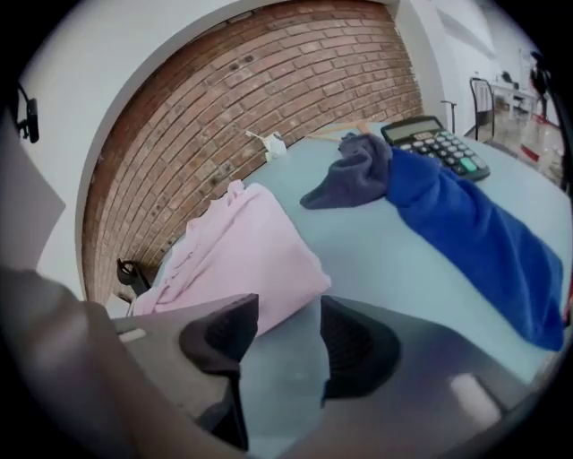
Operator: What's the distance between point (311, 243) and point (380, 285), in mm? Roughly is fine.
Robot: 89
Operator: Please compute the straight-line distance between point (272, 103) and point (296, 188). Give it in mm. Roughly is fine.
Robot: 502
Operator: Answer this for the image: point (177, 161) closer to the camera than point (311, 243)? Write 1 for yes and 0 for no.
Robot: 0
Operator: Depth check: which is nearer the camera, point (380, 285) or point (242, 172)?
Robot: point (380, 285)
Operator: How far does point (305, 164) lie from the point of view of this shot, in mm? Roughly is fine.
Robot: 330
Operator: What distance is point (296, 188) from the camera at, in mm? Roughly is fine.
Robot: 268
